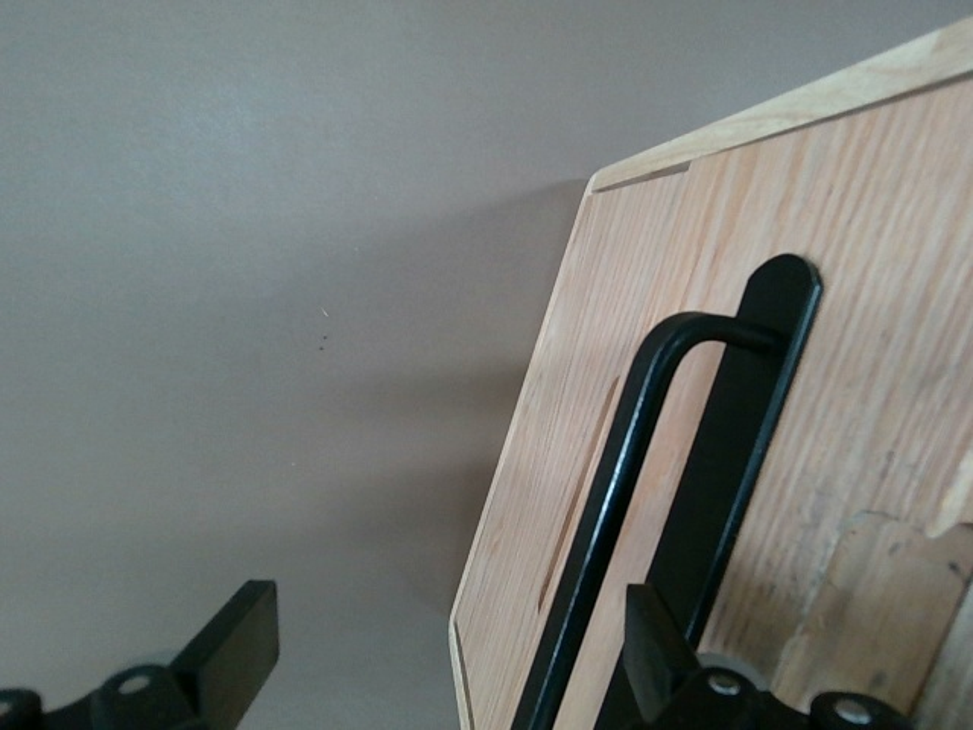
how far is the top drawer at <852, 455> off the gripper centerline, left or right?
It comes to 8.7 centimeters to the right.
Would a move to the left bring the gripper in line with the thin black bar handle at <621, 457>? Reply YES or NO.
NO.
